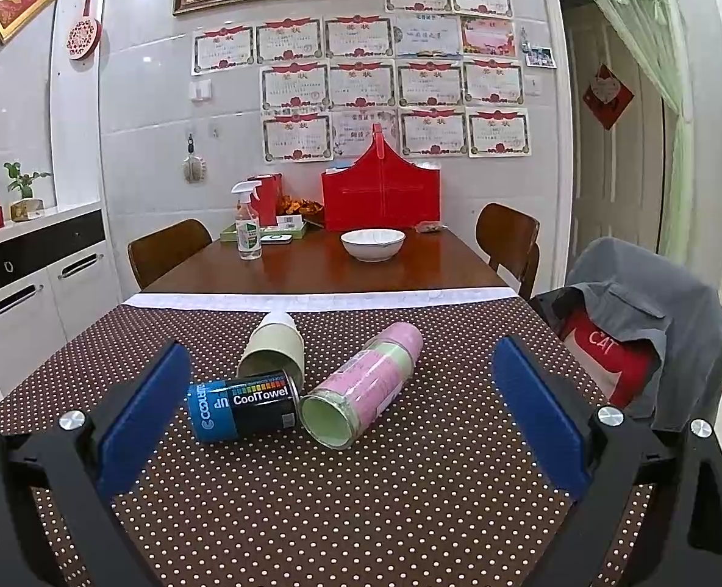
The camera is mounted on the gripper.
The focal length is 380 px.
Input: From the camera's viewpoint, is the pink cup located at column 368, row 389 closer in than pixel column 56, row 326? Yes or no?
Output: yes
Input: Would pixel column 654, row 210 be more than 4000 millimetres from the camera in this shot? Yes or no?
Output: no
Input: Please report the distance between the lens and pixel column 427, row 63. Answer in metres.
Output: 1.267 metres
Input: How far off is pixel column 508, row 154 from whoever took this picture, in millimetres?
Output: 1402 millimetres
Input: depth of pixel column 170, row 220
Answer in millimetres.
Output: 1503 millimetres
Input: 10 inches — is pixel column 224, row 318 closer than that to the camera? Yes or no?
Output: no
